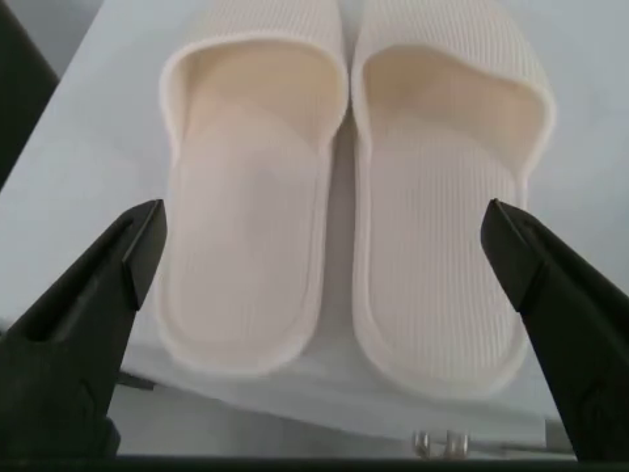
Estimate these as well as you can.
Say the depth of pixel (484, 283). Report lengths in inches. 8.5
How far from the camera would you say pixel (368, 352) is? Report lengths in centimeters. 21.1
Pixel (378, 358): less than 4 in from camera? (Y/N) N
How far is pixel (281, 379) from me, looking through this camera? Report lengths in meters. 0.208
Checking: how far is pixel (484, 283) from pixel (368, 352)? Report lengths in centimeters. 6.7
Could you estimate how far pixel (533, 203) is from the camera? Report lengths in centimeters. 25.5
